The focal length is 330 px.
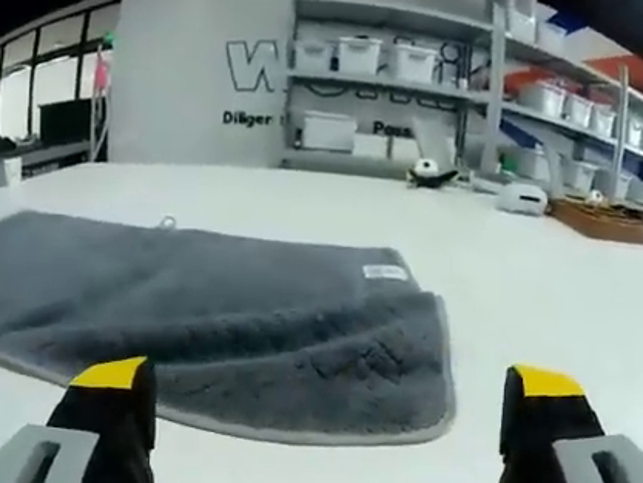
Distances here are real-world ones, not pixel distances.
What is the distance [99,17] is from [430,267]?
4.331 meters

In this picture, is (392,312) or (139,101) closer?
(392,312)

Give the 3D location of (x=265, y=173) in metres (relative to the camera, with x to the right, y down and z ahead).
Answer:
(-0.174, -0.211, 0.996)

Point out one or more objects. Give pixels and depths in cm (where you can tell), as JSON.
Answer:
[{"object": "basket", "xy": [602, 218]}, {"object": "small white label", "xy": [384, 272], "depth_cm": 38.3}]

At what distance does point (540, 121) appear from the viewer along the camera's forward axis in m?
2.500

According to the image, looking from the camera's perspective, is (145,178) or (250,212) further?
(145,178)

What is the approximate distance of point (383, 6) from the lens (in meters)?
1.750

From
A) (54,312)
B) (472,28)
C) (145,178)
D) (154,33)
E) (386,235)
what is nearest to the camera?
(54,312)

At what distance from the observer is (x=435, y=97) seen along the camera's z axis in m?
2.475

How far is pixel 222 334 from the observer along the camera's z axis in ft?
0.740

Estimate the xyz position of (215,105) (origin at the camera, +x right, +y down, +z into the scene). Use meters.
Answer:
(-0.916, -1.157, 2.524)

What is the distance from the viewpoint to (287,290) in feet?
1.070

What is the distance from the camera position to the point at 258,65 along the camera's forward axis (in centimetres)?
241.5

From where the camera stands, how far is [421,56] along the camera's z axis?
182.8 cm

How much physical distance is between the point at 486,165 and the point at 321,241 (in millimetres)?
2046

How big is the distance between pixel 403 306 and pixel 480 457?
5.56 inches

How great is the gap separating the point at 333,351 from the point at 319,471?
9.1 centimetres

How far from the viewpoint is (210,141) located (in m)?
2.634
